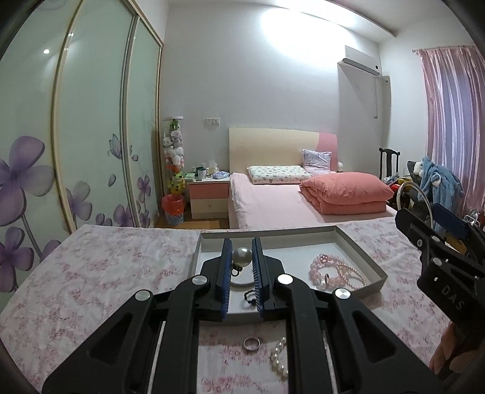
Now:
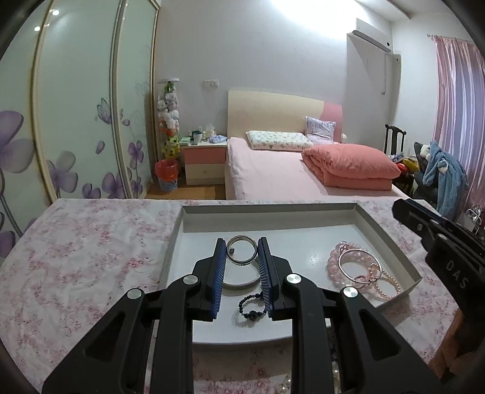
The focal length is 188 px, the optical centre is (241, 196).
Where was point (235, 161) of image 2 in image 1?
[237, 196]
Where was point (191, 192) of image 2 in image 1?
[197, 225]
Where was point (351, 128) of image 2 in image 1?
[347, 156]
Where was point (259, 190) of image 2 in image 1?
[260, 222]
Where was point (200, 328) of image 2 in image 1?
hidden
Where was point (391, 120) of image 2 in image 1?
[384, 143]
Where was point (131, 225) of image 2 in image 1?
[158, 247]
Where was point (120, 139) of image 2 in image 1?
[130, 173]
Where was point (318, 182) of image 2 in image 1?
[315, 211]
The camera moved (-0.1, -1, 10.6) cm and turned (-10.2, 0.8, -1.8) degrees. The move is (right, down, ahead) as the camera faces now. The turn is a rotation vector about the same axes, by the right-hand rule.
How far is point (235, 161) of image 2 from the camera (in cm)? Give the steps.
Match in image 1: (237, 196)
Lens distortion: small
Without the rotation = (237, 196) rotated by (10.2, -0.8, 1.8) degrees = (235, 162)
Shift in y = 162 − 161 = 1 px, too small to triangulate
Estimated depth ≈ 146.4 cm
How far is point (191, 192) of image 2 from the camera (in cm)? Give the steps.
Match in image 1: (197, 225)
Lens distortion: small
Without the rotation = (197, 225) rotated by (10.2, -0.8, 1.8) degrees = (194, 190)
Shift in x = 194 − 191 = 3 px, too small to triangulate
Estimated depth ≈ 188.8 cm
